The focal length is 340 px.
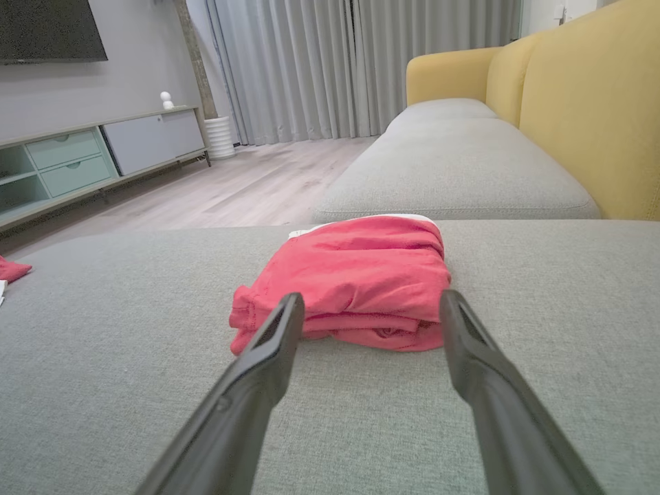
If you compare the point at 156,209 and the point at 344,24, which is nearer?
the point at 156,209

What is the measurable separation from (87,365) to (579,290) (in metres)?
0.406

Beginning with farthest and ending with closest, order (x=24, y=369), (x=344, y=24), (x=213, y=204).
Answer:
(x=344, y=24) > (x=213, y=204) > (x=24, y=369)

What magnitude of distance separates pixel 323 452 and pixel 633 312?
248 millimetres

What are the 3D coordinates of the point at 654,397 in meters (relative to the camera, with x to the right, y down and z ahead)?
(0.187, 0.086, 0.166)

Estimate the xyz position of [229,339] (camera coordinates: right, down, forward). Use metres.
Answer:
(-0.079, 0.074, 0.273)

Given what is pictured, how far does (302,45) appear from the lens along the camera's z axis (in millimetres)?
3577

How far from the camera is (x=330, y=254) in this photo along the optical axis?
0.265 meters

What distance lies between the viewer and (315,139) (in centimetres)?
386.3

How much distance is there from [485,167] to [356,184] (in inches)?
10.68

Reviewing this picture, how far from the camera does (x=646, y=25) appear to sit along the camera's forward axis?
0.493m

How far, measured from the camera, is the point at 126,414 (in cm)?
22.8

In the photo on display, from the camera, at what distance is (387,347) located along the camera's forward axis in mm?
226

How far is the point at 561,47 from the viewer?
925 millimetres

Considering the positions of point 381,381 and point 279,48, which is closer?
point 381,381

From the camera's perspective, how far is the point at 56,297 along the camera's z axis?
1.300 ft

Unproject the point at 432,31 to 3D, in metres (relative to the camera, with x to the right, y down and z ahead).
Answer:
(0.953, -1.997, 3.179)

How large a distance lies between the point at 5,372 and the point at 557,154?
3.603ft

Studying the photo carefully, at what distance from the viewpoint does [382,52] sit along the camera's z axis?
3383mm

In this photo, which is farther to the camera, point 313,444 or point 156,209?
point 156,209

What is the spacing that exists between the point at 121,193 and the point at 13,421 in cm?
280.1

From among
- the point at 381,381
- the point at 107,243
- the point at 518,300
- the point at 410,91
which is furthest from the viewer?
the point at 410,91

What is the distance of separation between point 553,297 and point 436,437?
16.3 cm
